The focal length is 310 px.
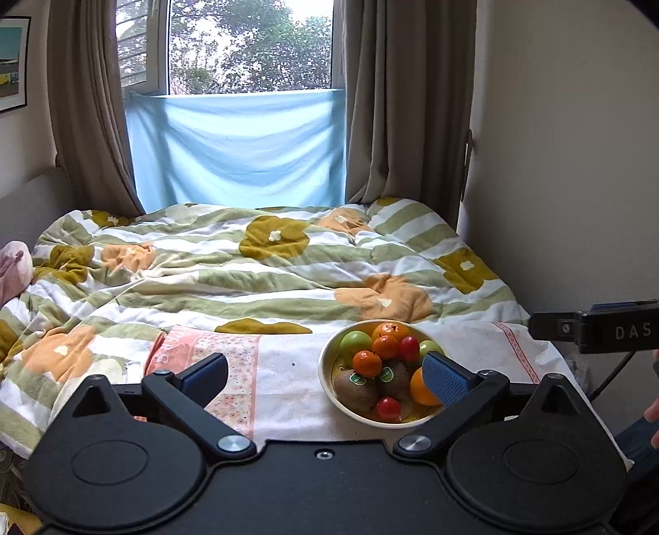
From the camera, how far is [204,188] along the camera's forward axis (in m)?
1.506

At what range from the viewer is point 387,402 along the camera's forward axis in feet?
1.201

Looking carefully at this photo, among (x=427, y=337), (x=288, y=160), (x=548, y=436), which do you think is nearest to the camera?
(x=548, y=436)

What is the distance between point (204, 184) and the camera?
149.5 centimetres

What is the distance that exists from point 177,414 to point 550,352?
1.931 ft

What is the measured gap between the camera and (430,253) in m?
1.128

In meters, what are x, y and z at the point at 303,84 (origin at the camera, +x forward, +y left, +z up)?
(1.318, 0.105, 1.026)

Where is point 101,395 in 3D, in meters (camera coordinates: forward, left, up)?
(0.075, 0.072, -0.035)

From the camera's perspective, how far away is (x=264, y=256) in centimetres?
102.8

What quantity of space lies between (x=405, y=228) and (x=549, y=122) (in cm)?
75.0

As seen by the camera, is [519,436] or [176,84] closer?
[519,436]

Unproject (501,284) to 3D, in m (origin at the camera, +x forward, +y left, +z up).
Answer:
(0.862, -0.563, 0.002)

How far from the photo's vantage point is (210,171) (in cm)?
146.8

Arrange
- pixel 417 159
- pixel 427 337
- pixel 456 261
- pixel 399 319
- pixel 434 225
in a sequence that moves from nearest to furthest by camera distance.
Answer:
pixel 427 337
pixel 399 319
pixel 456 261
pixel 434 225
pixel 417 159

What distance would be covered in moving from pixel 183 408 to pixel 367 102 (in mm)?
1367

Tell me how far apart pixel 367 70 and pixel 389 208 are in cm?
62.8

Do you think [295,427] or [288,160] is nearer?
[295,427]

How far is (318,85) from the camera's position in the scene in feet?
4.365

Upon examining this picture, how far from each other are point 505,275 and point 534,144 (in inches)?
22.79

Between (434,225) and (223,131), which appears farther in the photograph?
(223,131)

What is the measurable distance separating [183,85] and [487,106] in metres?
1.510

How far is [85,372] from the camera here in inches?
23.35

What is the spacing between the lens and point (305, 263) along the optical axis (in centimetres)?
98.8
